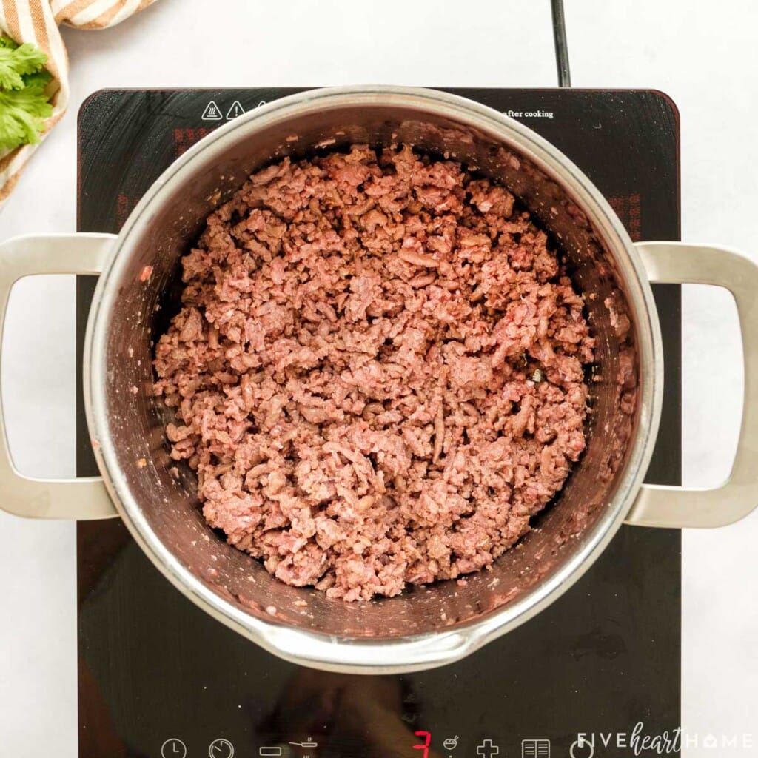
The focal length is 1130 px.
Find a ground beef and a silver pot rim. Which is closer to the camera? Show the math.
Ground beef: pixel (374, 369), depth ~ 53.2 cm
Silver pot rim: pixel (506, 613), depth ~ 47.8 cm
Depths: 47.8 < 53.2
Closer: silver pot rim
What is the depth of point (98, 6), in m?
0.602
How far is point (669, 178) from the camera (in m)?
0.564
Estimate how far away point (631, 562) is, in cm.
56.9
